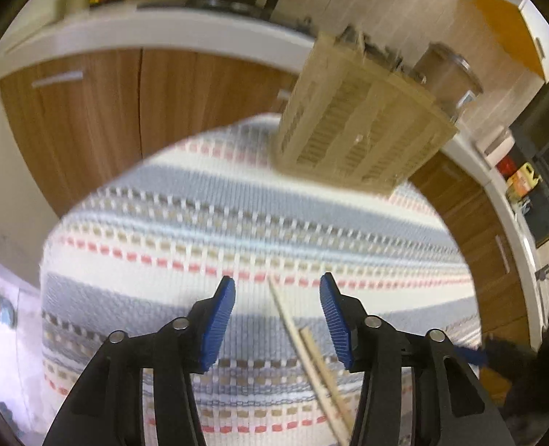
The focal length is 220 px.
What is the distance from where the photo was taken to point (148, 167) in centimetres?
18.8

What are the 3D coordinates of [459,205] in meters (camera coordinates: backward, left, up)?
(-0.670, -0.741, 0.074)

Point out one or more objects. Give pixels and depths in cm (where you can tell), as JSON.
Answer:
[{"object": "beige slotted utensil basket", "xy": [356, 133], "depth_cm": 19.0}, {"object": "white countertop", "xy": [170, 24]}, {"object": "cooker", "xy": [447, 79]}, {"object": "striped woven cloth", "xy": [207, 246], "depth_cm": 17.4}]

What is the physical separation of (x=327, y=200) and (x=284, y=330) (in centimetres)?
14.6

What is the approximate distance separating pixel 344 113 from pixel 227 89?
221 millimetres

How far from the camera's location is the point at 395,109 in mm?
159

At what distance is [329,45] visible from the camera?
0.416 feet

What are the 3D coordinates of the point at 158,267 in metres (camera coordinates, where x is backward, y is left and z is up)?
(-0.152, 0.088, -0.034)

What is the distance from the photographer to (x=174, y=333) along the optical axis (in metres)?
0.070

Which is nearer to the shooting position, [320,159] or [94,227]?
[94,227]

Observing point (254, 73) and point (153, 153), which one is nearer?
point (254, 73)

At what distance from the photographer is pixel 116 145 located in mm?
352

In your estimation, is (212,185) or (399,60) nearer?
(212,185)

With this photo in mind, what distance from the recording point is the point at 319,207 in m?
0.234

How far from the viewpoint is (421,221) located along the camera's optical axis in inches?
11.72

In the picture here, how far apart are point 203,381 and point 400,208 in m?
0.318

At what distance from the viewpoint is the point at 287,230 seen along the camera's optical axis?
8.12 inches

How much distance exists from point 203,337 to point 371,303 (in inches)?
7.07
